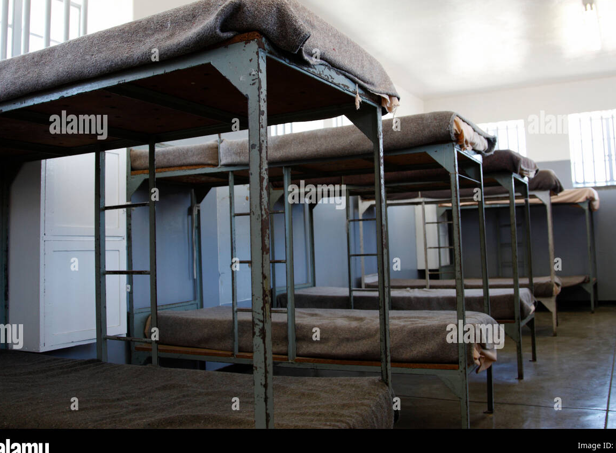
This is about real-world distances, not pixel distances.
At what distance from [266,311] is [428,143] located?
7.72 ft

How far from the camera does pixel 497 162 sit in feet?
17.7

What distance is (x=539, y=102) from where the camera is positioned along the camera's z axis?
1139cm

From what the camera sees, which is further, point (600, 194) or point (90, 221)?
point (600, 194)

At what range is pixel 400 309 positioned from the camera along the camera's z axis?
6.66 m

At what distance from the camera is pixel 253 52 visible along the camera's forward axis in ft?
6.35

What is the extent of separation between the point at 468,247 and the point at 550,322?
339cm

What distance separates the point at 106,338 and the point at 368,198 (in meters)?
5.91

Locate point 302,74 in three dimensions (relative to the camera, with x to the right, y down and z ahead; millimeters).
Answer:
(-25, -647, 2265)

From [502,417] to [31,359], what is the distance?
3524 millimetres

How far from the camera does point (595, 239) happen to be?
10977mm

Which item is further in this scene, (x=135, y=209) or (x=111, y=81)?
(x=135, y=209)

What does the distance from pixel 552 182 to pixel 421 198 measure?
1959mm

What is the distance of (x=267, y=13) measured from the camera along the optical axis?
1.91m

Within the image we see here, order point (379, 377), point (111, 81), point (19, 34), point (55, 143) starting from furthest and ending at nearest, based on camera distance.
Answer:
point (19, 34), point (55, 143), point (379, 377), point (111, 81)

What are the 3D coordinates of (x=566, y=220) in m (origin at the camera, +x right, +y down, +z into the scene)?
(5.47, -0.13, 11.23)

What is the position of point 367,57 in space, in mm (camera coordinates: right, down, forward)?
(293, -836, 2634)

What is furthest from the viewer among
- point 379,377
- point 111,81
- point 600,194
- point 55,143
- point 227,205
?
point 600,194

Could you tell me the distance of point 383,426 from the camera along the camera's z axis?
2637 mm

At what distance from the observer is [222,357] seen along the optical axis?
181 inches

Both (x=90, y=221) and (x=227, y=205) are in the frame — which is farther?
(x=227, y=205)
